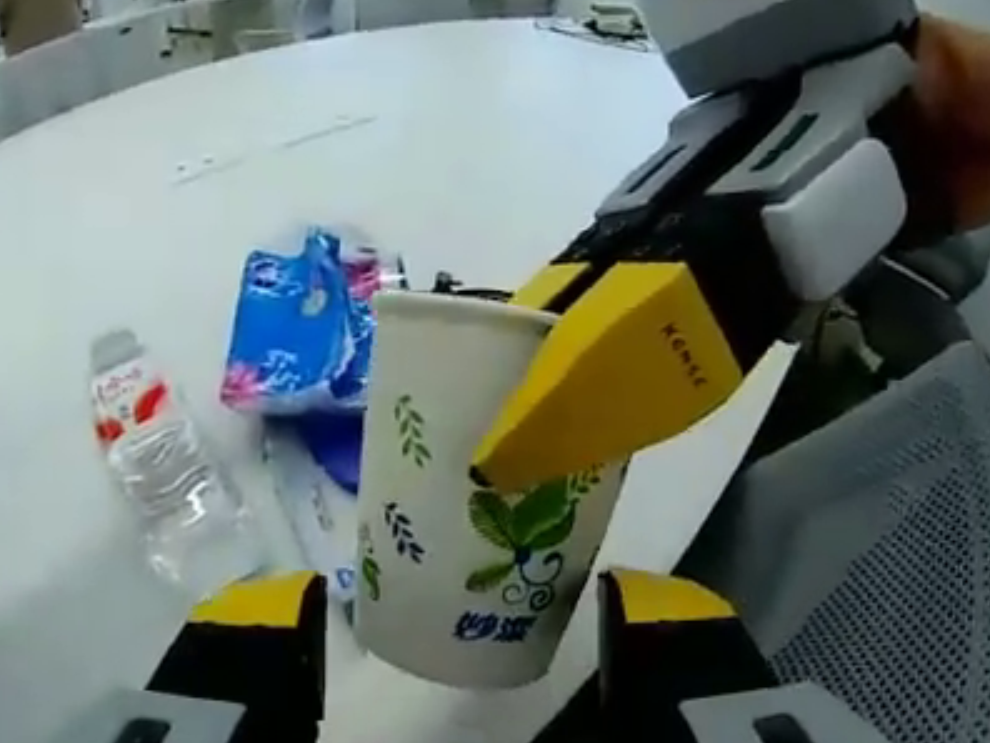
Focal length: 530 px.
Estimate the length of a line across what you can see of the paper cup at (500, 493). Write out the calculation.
Physical size ≈ 5.4 cm
Opposite edges: (360, 483), (614, 502)
Size in pixels = √((614 − 360)² + (502 − 483)²) = 255 px
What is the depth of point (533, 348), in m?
0.093
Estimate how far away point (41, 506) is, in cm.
21.4
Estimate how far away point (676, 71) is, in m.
0.139
